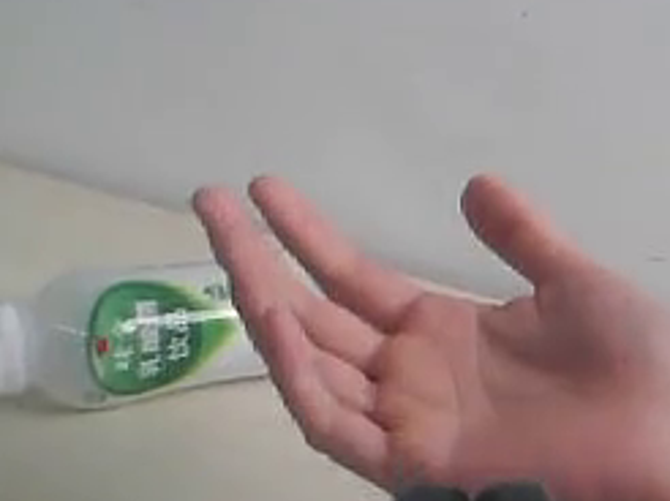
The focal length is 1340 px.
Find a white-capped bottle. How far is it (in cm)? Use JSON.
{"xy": [107, 338], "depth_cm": 60.0}
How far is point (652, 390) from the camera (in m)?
0.34
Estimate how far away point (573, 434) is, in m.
0.34
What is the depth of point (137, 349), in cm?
60.5
